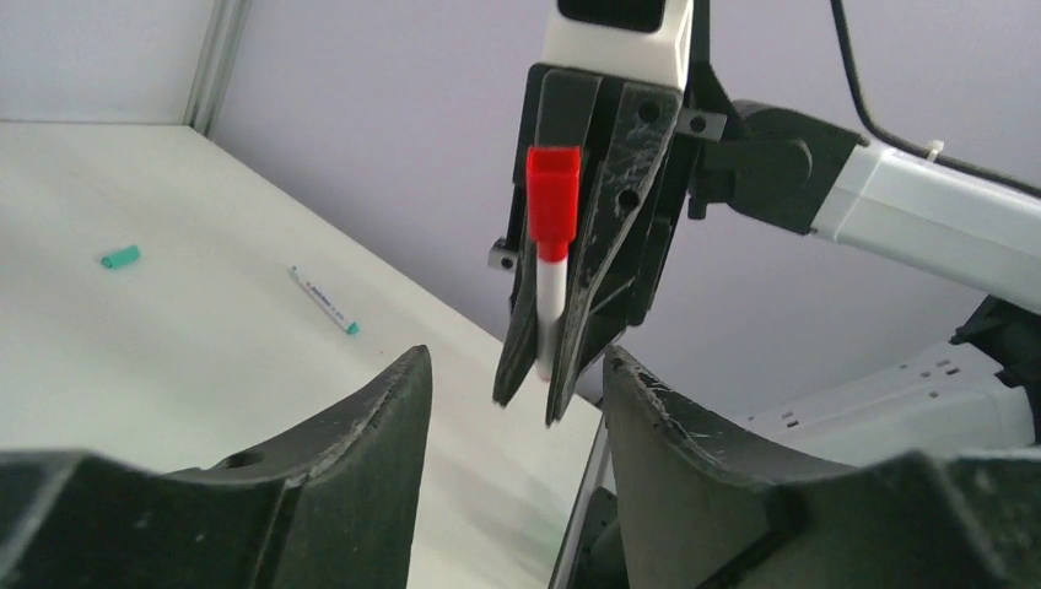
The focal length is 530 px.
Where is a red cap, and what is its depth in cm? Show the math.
Location: (554, 162)
Edge pixels: (528, 204), (577, 204)
Size in the image = 577 - 528 = 49 px
Physical size ≈ 1.3 cm
Distance = focal length * physical size / size in the image = 530 * 1.3 / 49 = 14.1 cm
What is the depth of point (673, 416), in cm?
9.4
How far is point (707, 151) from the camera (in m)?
0.264
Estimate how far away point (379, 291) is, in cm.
64.4
